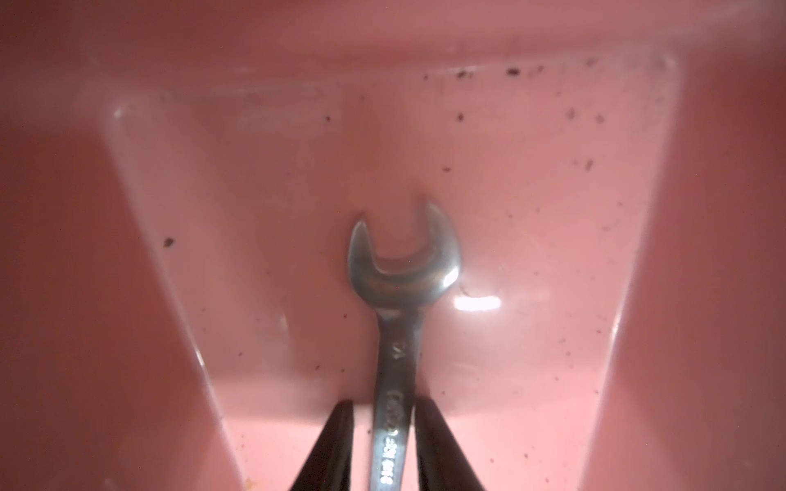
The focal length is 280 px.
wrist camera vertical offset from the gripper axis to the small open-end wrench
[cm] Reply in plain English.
About 4.7cm up.

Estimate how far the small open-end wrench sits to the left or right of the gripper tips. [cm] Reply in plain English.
Roughly 0.2cm right.

